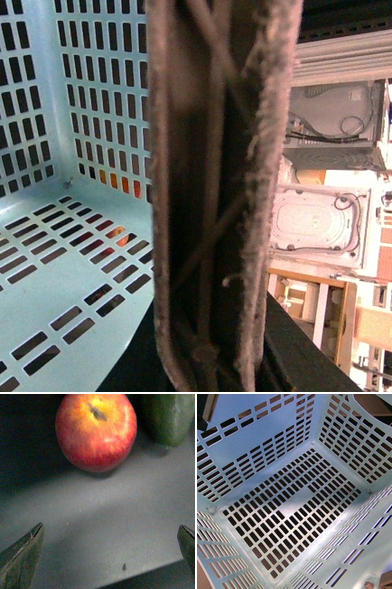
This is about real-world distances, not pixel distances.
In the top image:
Operator: how far away is the spot at (x=48, y=342) from the spot at (x=110, y=208)
Robot: 137 mm
Operator: How much distance separates the camera from the basket at (x=49, y=82)?
Robot: 307 mm
Operator: What's the camera's distance to the spot at (x=77, y=7)?
Robot: 269 mm
Operator: Can you tell how far the spot at (x=12, y=335) is from the camera?
Robot: 224 mm
Operator: What is the depth separation between the spot at (x=305, y=362) and the spot at (x=69, y=198), the farther of the two?
Robot: 278 mm
